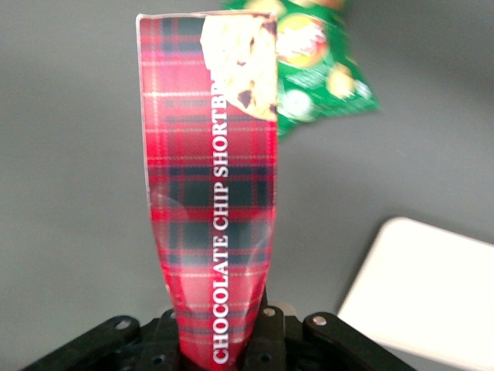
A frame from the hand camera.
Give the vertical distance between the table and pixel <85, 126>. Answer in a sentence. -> Its height is 0.0 centimetres.
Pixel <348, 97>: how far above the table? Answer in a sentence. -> Its height is 4.8 centimetres.
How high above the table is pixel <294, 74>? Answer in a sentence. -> It's 5.9 centimetres up.
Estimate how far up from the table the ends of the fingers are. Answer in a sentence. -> The drop is 36.5 centimetres.
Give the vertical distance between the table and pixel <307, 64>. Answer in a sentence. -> It's 6.0 centimetres up.
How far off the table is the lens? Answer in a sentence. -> The camera is at 50.2 centimetres.
